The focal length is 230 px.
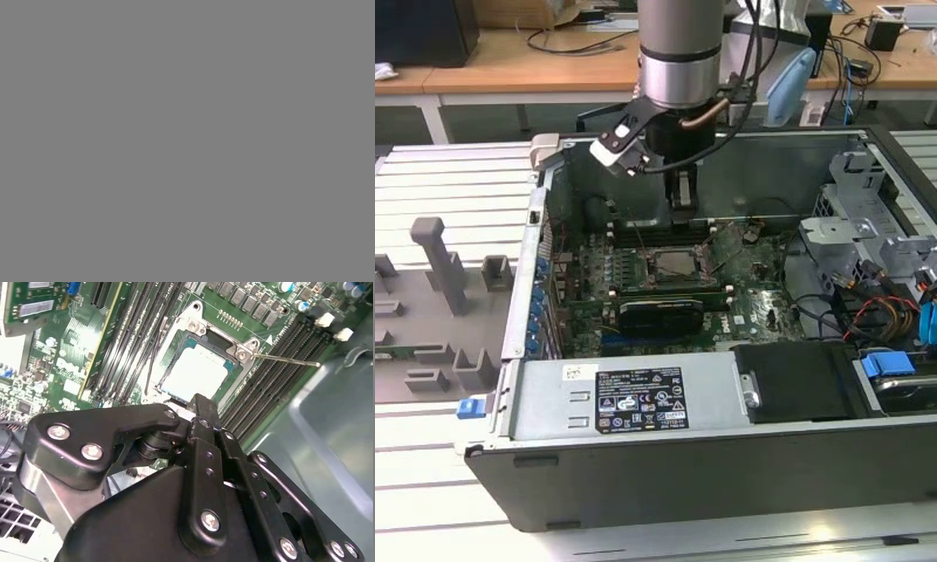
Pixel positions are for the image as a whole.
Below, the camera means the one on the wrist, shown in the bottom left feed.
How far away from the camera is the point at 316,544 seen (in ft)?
0.285

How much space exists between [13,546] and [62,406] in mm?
142

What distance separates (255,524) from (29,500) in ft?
0.242

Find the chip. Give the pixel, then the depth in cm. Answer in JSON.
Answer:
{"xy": [195, 373], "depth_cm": 20.0}

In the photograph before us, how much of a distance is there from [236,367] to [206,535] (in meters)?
0.165

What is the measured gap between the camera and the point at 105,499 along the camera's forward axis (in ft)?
0.220

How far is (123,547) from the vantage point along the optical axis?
5.4cm

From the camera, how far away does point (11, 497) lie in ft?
0.807

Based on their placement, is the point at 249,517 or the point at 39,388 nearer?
the point at 249,517

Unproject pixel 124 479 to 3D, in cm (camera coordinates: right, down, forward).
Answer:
(-7.8, 7.5, 29.4)

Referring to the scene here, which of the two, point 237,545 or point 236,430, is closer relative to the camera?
point 237,545

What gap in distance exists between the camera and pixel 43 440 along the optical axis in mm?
65

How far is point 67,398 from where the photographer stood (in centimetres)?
22.2

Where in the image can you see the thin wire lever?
(285,359)

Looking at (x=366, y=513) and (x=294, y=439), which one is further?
(x=294, y=439)

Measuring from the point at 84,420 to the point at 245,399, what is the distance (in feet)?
0.556

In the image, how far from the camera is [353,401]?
0.537ft

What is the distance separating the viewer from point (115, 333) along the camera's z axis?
7.37 inches

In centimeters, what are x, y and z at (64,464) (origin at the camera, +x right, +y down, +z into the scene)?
(-3.4, 1.3, 6.5)
